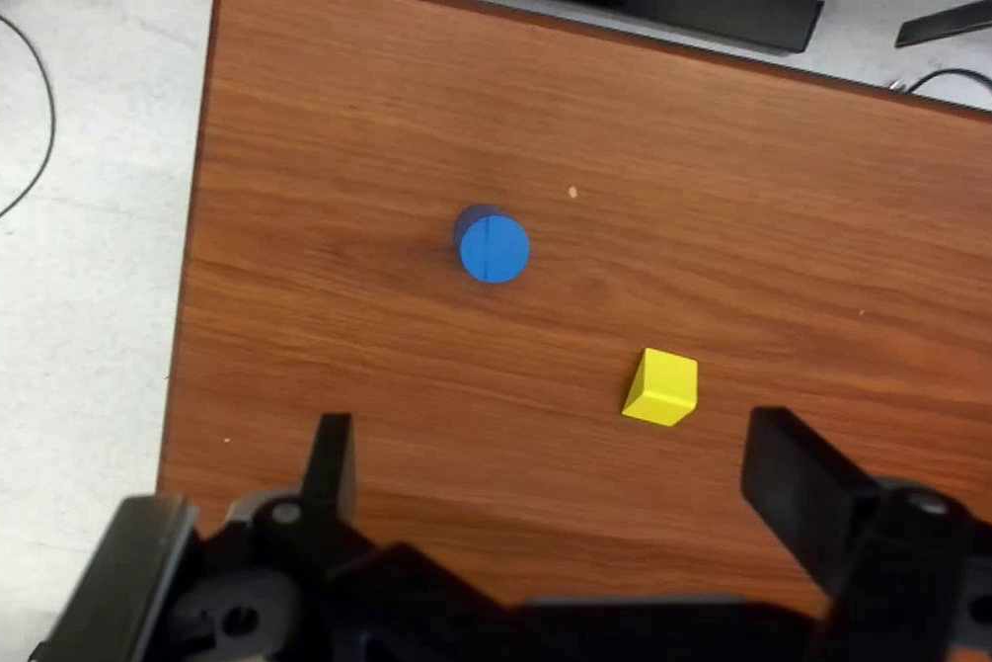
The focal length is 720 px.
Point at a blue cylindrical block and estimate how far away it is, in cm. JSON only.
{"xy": [494, 246], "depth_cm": 31.6}
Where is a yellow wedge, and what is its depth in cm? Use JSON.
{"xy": [664, 386], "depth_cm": 38.7}
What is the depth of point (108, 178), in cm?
119.0
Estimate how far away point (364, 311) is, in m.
0.397
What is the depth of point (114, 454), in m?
1.346
